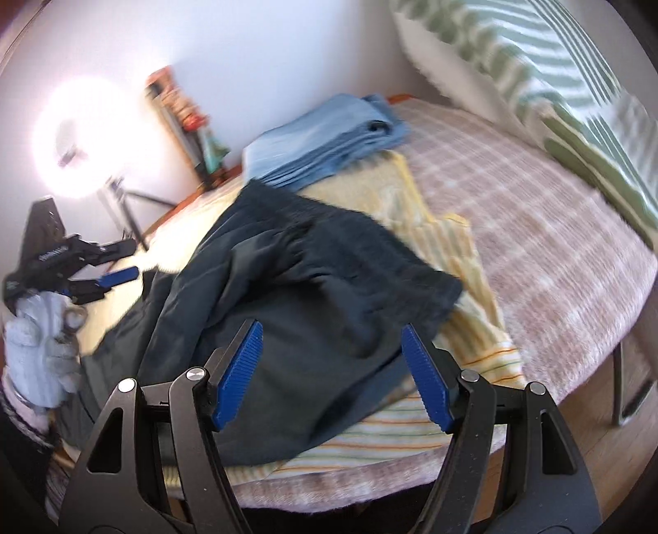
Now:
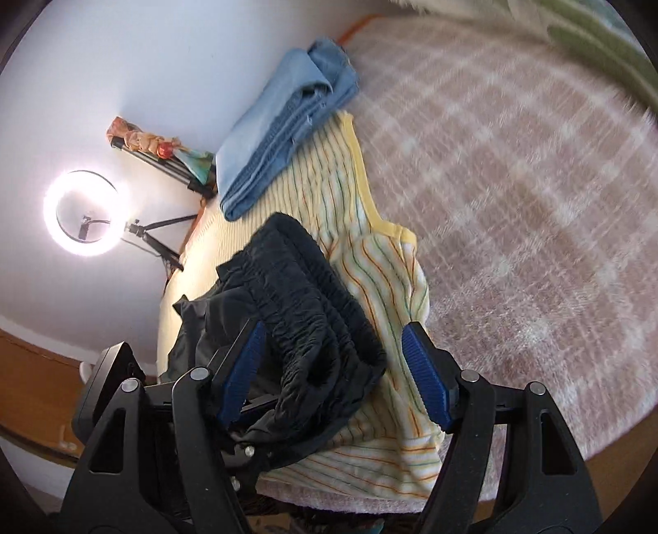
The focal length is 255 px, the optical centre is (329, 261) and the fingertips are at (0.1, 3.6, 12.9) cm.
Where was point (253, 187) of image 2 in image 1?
[294, 181]
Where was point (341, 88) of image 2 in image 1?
[395, 135]
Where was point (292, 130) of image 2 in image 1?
[350, 149]
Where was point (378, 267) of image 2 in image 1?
[443, 241]
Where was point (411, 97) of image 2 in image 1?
[450, 158]
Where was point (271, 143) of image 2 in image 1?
[329, 151]
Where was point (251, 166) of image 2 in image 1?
[300, 163]
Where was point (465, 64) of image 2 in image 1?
[488, 148]
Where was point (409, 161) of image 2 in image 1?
[452, 192]
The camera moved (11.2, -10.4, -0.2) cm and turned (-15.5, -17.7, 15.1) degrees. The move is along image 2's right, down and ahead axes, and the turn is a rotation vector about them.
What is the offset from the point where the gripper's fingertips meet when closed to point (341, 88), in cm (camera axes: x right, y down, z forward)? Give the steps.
Match in image 1: (395, 135)
Lens distortion: significant, but it mostly cancels in the depth
With the camera's turn undone = (395, 135) rotated by (15.5, 17.7, -15.1) degrees = (454, -26)
Parallax in y = -26 - 88 = -114 px
Pixels from centre = -26 - 261 = -287 px
Depth = (focal length × move down - pixels from centre × move ahead) / parallax = (255 × (-10.4) - (-287) × (-0.2)) / (-114) = (-2652 - 57.4) / (-114) = -2709.4 / (-114) = 23.8 cm
Right of the camera ≈ 1.4 cm
Down from the camera ≈ -19.5 cm
Offset = (right, down, depth) - fingertips = (1.4, -19.5, 23.8) - (0.1, 3.6, 12.9) = (1.3, -23.1, 10.9) cm
Between the fingers? no
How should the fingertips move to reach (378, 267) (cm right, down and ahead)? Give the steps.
Match in image 1: (443, 241)
Lens distortion: too large to triangulate
Depth by eye ≈ 15.6 cm
Right of the camera = (x - centre x) × depth / focal length = (378 - 329) × 15.6 / 255 = 3.0 cm
Down from the camera = (y - centre y) × depth / focal length = (267 - 261) × 15.6 / 255 = 0.4 cm
Offset = (right, down, depth) - fingertips = (3.0, 0.4, 15.6) - (0.1, 3.6, 12.9) = (2.9, -3.2, 2.7) cm
Between the fingers? no
